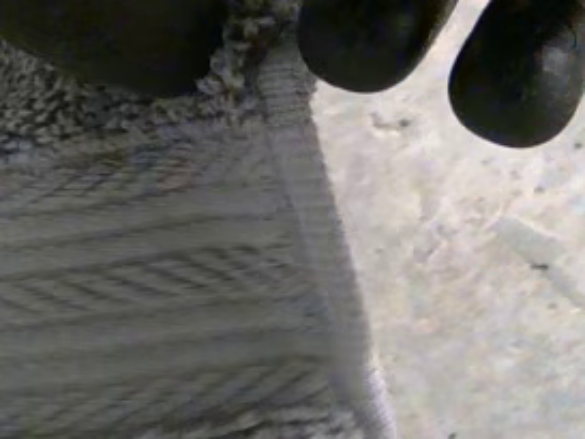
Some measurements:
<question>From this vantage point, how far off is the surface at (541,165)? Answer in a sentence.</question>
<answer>The depth of the surface at (541,165) is 55.6 cm.</answer>
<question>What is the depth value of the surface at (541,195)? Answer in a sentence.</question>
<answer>The estimated depth of the surface at (541,195) from the camera is 55.3 cm.</answer>
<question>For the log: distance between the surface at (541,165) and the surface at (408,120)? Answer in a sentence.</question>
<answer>The segment joining the surface at (541,165) and the surface at (408,120) has a length of 9.0 cm.</answer>
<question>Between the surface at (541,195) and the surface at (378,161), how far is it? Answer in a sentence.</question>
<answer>The direct distance between the surface at (378,161) and the surface at (541,195) works out to 10.6 cm.</answer>
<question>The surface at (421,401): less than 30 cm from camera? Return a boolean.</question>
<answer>False</answer>
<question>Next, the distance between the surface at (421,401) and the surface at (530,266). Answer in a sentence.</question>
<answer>The straight-line distance between the surface at (421,401) and the surface at (530,266) is 11.0 cm.</answer>
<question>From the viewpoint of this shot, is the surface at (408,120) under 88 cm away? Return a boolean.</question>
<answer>True</answer>
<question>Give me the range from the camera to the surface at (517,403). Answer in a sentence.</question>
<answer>Relative to the camera, the surface at (517,403) sits at a depth of 53.7 cm.</answer>
